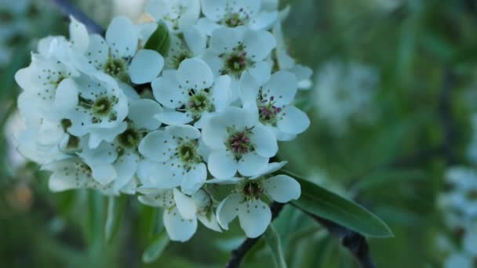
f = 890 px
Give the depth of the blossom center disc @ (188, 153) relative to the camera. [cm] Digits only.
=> 28.8
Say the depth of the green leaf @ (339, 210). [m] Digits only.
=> 0.294
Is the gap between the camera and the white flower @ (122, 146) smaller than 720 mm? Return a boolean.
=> True
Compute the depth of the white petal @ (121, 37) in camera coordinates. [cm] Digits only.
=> 30.4
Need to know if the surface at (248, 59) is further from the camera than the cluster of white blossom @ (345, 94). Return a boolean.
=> False
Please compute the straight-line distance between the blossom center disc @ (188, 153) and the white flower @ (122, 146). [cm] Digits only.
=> 2.4
